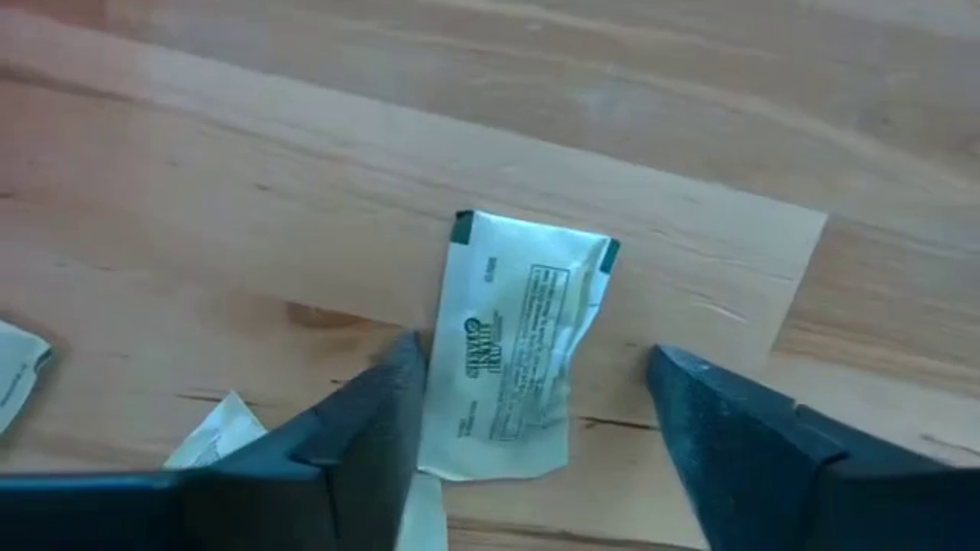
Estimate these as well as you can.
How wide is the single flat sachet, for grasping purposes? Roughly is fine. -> Side to side, the width of the single flat sachet is about 29 mm.
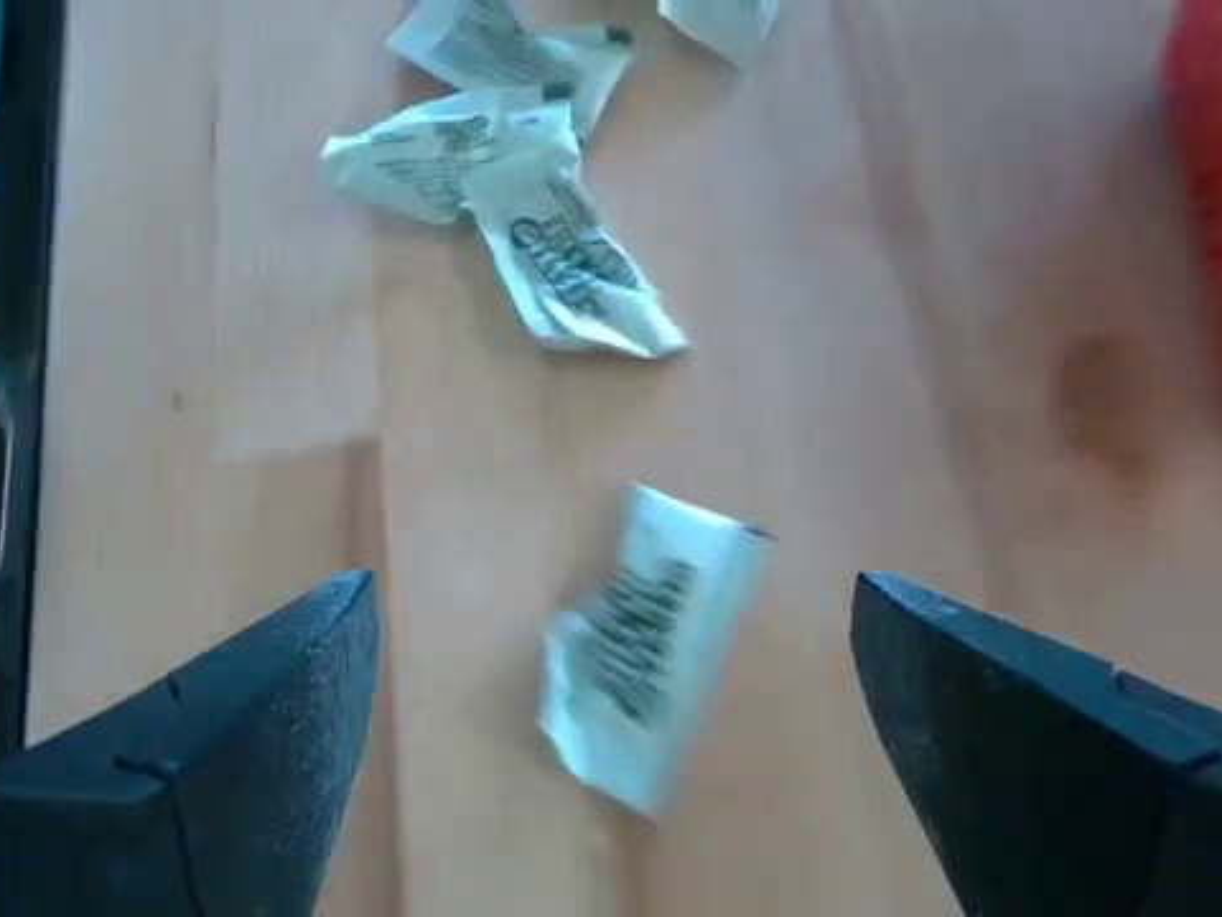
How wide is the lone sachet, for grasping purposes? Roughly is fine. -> Side to side, the width of the lone sachet is about 35 mm.
